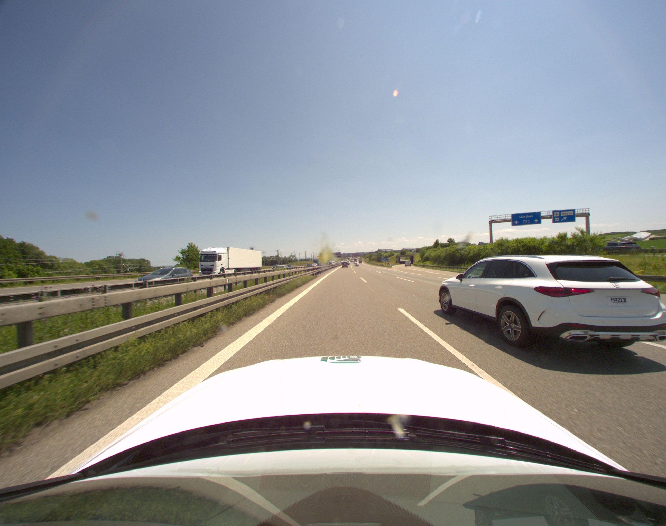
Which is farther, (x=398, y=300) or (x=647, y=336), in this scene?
(x=398, y=300)

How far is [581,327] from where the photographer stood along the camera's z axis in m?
3.17

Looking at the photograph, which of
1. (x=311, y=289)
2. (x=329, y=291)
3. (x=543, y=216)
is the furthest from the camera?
(x=543, y=216)

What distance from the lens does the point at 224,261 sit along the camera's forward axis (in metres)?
33.3

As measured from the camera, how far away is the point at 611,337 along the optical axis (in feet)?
9.36

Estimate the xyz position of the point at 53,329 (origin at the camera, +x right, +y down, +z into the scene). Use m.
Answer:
(-4.20, 0.99, 3.68)

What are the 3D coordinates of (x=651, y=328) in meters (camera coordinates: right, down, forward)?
(3.30, 0.69, 2.61)

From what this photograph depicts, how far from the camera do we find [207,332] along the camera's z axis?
16.9ft

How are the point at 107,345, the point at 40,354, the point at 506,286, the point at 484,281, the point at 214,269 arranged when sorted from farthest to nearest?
the point at 214,269, the point at 484,281, the point at 506,286, the point at 107,345, the point at 40,354

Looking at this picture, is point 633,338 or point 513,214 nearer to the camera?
point 633,338

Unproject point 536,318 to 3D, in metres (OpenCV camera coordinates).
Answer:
(3.12, 0.88, 3.92)

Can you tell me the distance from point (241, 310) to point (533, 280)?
261 inches

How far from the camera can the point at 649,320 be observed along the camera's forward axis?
8.69 ft

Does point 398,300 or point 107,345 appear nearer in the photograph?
point 107,345

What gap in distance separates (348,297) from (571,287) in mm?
8333

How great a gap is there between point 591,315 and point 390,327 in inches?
136

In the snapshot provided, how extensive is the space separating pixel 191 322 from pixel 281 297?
255 inches

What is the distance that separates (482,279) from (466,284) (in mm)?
1104

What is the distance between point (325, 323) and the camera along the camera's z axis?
6.33m

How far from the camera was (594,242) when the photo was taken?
23.8 meters

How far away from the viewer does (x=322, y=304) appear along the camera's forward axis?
920cm

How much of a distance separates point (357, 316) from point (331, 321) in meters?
0.89

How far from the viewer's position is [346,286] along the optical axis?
53.0 ft
